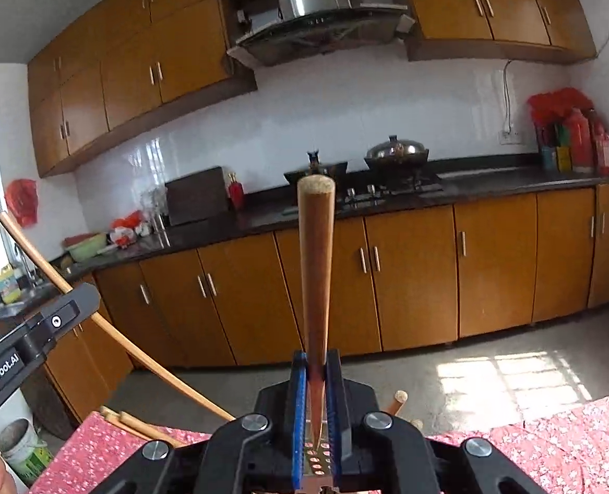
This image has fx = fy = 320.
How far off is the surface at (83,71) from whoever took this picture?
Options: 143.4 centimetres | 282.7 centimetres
143.4 centimetres
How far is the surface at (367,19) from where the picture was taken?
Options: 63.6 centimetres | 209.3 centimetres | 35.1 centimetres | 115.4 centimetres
115.4 centimetres
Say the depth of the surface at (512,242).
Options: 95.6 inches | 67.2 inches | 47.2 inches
47.2 inches
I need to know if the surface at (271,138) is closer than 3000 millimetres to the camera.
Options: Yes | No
Yes
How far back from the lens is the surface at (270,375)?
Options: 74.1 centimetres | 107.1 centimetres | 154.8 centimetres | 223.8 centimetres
154.8 centimetres
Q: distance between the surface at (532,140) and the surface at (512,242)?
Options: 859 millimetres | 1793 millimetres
859 millimetres
